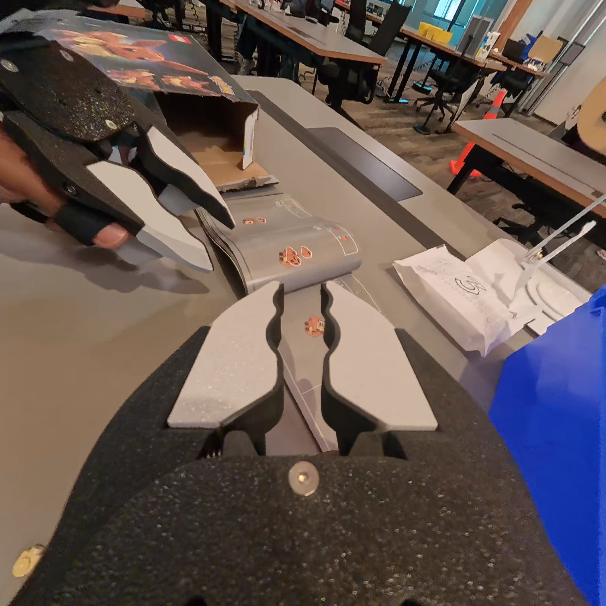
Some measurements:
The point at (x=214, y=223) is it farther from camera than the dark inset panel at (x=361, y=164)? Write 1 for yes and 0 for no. 0
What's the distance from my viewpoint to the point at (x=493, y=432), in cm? Close to 6.2 centimeters.
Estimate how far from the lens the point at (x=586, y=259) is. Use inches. Looks like 89.9 inches.
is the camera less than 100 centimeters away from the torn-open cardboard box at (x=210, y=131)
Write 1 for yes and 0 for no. 1
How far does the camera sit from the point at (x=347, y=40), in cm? Maybe 221.0 centimeters.
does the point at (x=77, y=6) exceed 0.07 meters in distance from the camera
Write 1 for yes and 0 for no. 1
